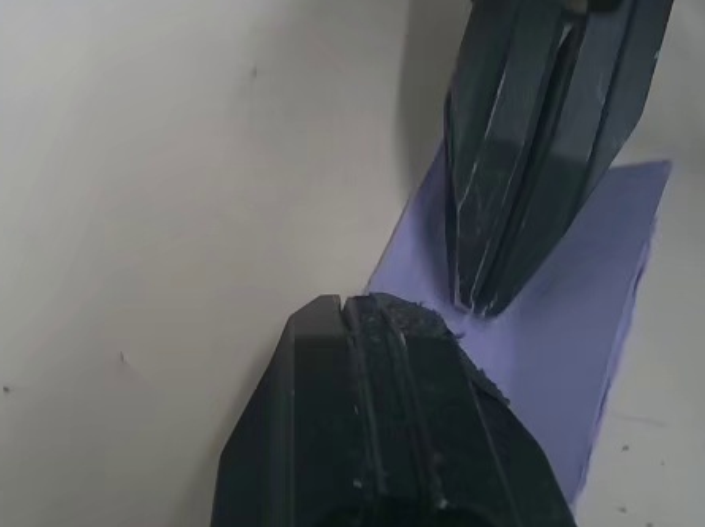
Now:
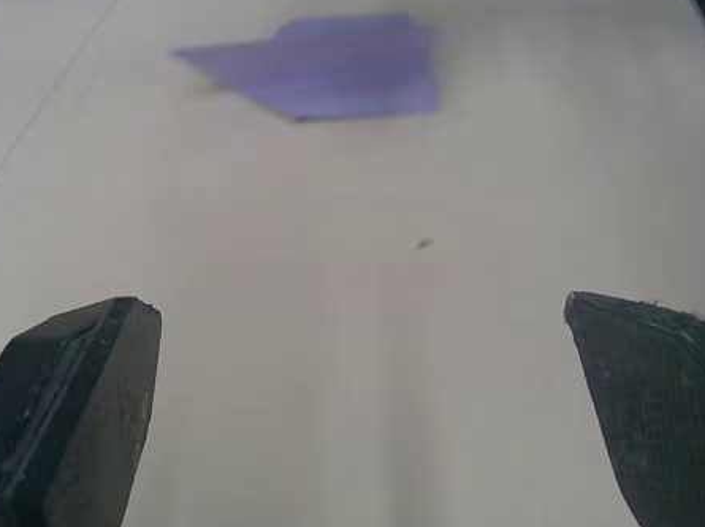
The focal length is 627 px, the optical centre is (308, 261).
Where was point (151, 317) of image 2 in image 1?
on the gripper
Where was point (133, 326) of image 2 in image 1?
on the gripper
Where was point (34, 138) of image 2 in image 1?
out of view
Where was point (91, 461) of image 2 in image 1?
on the gripper
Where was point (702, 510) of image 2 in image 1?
on the gripper
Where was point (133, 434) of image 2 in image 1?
on the gripper
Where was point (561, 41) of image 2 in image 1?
out of view
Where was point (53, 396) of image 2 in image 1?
on the gripper
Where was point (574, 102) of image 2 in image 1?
out of view
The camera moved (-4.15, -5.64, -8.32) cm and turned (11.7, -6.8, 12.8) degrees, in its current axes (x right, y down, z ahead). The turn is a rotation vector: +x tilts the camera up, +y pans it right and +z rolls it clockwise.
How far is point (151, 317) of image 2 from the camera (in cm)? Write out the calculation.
In image 1: it moves with the camera, so can't triangulate
Estimated depth ≈ 9.6 cm
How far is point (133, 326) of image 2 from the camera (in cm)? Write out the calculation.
In image 1: it moves with the camera, so can't triangulate
Estimated depth ≈ 8.6 cm
